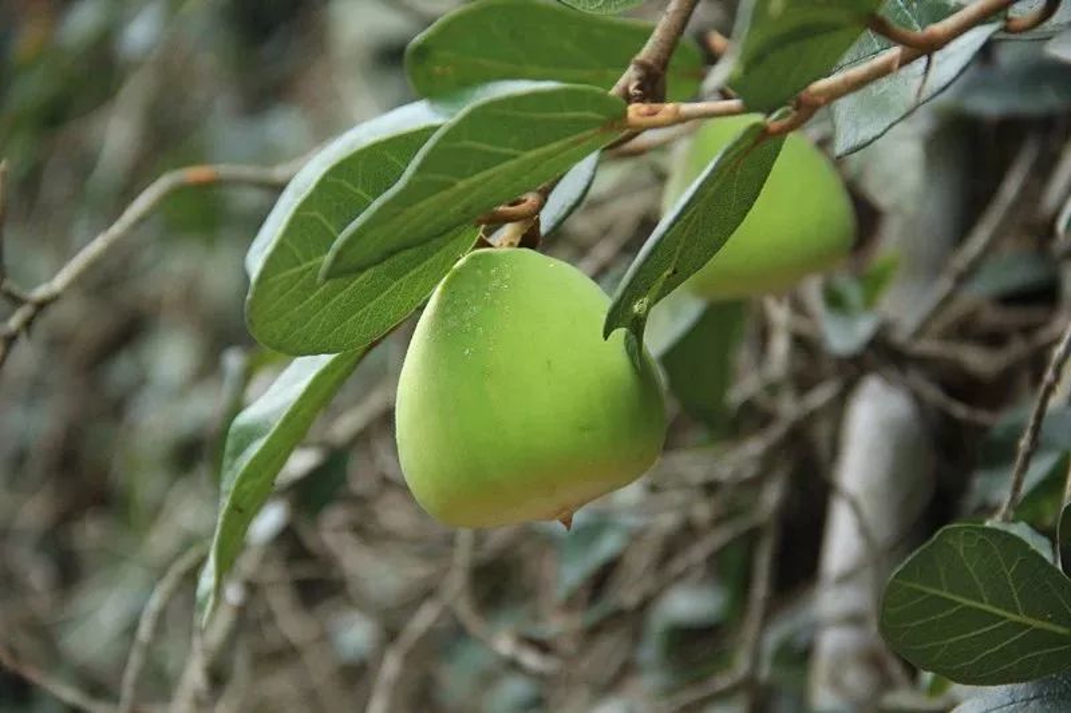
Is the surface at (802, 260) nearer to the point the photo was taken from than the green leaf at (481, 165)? No.
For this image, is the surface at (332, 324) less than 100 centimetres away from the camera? Yes.
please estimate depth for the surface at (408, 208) It's 45.3 centimetres away.
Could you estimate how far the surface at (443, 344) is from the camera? 50.1 centimetres from the camera.
